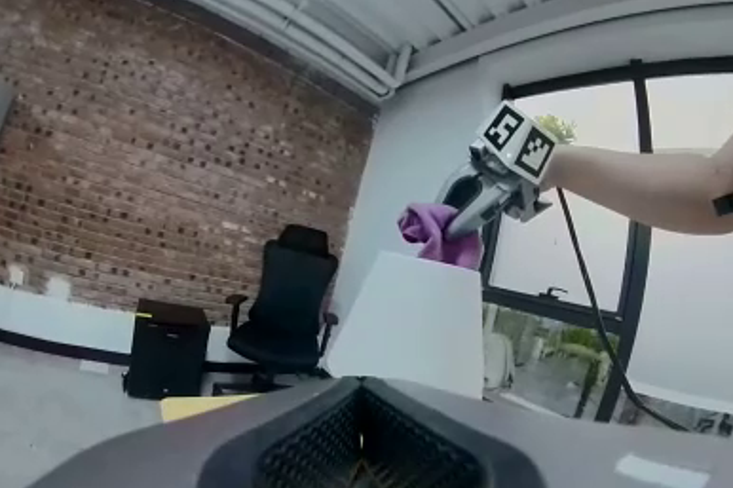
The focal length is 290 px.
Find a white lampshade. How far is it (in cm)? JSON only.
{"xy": [414, 323], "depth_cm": 31.4}
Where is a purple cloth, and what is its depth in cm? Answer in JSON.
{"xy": [422, 225], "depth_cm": 36.9}
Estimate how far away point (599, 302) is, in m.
1.18
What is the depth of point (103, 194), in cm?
140.3
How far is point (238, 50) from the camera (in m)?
1.80
